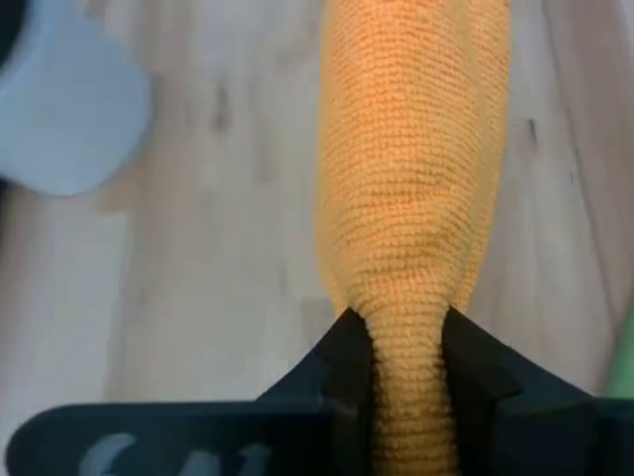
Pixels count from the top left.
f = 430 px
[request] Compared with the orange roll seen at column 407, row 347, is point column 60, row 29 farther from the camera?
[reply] yes
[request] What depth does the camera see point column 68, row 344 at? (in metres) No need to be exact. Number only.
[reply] 0.23
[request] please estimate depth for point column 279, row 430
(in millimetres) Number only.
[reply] 36
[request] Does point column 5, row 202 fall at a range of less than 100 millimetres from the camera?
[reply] no
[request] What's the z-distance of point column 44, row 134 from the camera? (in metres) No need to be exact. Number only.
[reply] 0.22
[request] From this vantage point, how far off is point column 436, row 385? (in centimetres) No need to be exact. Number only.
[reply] 8
